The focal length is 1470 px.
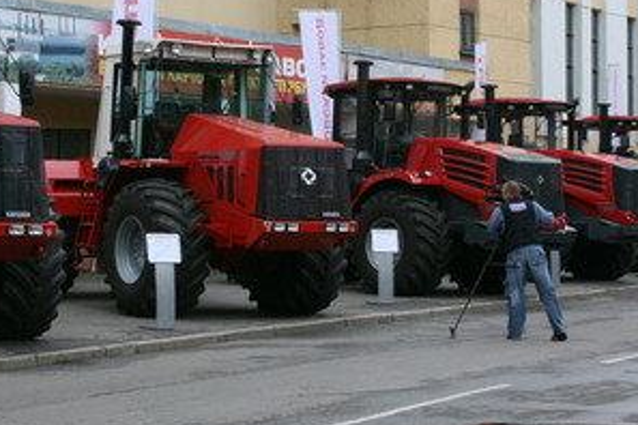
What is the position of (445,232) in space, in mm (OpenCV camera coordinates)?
(1969, 315, 22968)

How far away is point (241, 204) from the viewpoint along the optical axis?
18127 millimetres

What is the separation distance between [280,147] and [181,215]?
4.87 ft

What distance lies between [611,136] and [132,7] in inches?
484

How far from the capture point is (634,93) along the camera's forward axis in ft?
174

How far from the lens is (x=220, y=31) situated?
2969 cm

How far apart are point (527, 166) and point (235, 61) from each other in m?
5.77

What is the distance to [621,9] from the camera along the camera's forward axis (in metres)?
51.0

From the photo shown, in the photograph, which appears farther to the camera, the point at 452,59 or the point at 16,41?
the point at 452,59

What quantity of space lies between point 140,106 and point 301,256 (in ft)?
9.71

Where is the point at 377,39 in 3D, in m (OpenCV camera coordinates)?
(1.52, -4.53, 38.44)

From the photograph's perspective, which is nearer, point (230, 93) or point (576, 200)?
point (230, 93)

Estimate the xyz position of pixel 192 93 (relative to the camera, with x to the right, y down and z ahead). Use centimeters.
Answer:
(-171, -161, 1978)

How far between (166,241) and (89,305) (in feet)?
12.4

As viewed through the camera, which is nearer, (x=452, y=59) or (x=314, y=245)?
(x=314, y=245)

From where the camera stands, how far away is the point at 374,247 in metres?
21.4

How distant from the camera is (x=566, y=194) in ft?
91.1

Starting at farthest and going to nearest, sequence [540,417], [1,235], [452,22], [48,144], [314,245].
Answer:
[452,22] → [48,144] → [314,245] → [1,235] → [540,417]

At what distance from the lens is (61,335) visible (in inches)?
652

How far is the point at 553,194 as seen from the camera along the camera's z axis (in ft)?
77.9

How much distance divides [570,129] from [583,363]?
53.3ft

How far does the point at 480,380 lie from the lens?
44.2 feet

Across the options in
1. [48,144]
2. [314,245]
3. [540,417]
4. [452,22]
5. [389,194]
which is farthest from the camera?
[452,22]
